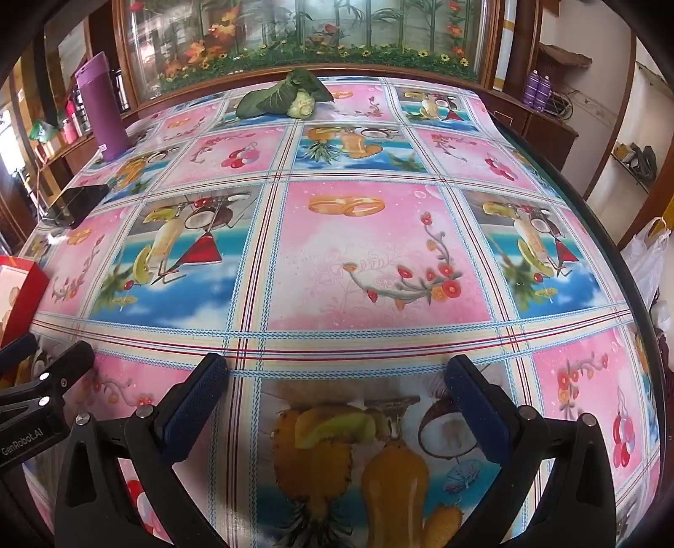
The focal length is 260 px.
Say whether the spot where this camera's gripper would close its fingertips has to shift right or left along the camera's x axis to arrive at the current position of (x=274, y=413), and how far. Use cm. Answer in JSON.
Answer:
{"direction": "left", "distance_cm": 2.7}

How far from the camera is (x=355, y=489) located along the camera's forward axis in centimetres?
7.9

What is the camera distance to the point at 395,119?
0.300 m

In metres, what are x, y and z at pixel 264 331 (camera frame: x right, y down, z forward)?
(-0.034, 0.024, 0.121)

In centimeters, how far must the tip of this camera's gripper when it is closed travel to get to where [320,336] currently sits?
1.6

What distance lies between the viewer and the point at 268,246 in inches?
6.06

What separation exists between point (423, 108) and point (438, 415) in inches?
16.43

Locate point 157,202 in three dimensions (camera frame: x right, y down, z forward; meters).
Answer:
(-0.164, -0.073, 0.191)

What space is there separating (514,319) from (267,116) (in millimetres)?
380

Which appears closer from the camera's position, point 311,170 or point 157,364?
point 157,364

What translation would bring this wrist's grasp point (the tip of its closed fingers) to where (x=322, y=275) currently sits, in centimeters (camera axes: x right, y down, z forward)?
(-0.8, -4.0, 1.2)

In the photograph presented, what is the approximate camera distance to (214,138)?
27.1 centimetres

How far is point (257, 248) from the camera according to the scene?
0.503 feet

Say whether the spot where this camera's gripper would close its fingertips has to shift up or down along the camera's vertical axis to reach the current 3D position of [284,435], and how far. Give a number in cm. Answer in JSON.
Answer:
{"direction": "down", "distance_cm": 2.7}

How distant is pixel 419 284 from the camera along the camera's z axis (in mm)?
138

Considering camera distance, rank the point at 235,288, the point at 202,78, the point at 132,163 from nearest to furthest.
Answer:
1. the point at 235,288
2. the point at 132,163
3. the point at 202,78

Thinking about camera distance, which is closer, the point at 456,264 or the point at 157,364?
the point at 157,364

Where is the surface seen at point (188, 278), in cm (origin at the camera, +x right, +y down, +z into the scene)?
(-8.9, -0.2, 14.0)

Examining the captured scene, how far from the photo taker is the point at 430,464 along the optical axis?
0.083 m

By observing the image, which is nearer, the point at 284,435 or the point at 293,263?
the point at 284,435

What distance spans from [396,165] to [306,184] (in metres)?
0.087

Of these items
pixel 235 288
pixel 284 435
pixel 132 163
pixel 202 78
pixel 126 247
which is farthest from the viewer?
pixel 202 78

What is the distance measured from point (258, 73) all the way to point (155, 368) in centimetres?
118.2

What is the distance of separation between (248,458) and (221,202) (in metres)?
0.174

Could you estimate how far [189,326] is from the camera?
0.122 meters

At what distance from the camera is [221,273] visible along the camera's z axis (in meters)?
0.142
